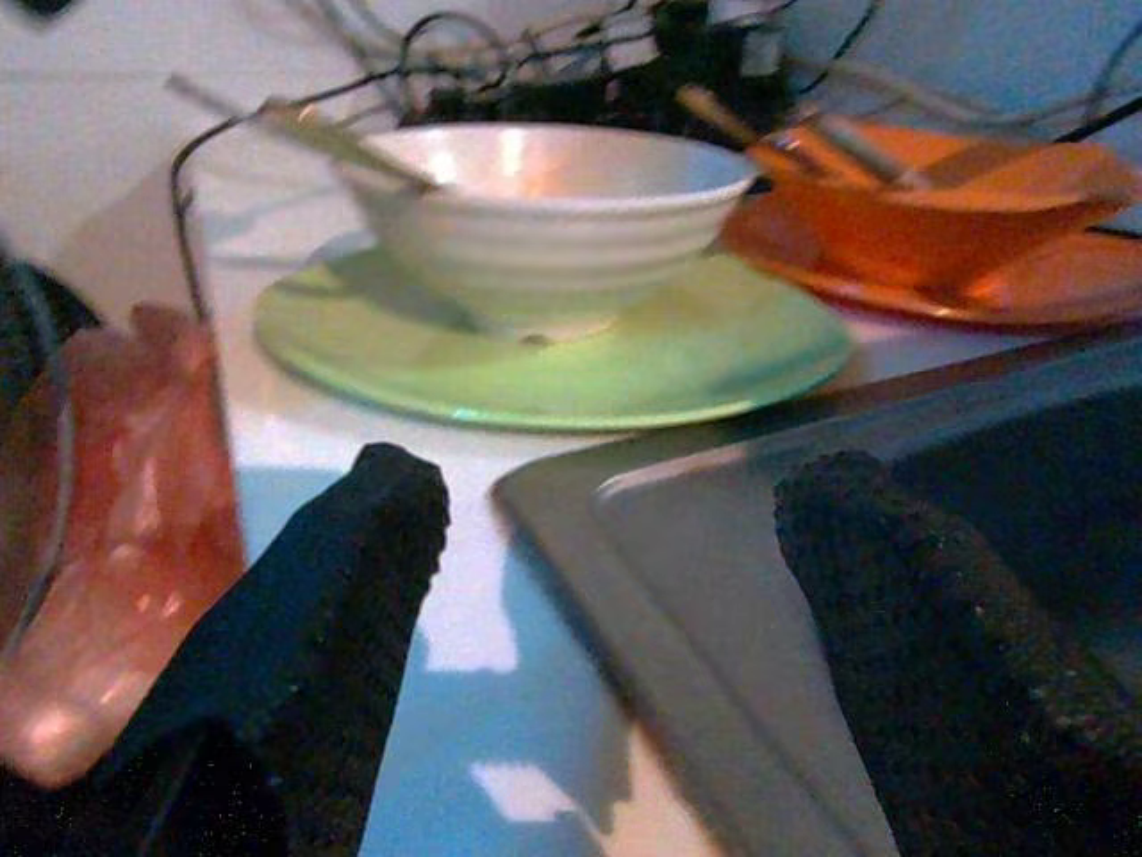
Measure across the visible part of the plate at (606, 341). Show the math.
Actual size ≈ 21.8 cm
Opposite edges: (257, 336), (849, 345)
Size in pixels = √((849 - 257)² + (345 - 336)²) = 592 px
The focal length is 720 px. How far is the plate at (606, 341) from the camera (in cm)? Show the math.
Distance = focal length × actual size / size in pixels = 720 × 21.8 / 592 = 26.5 cm
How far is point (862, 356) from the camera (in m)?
0.296
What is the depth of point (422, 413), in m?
0.237
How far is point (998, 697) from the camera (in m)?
0.061
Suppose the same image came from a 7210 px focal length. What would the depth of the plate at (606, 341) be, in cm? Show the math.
Distance = focal length × actual size / size in pixels = 7210 × 21.8 / 592 = 265.5 cm
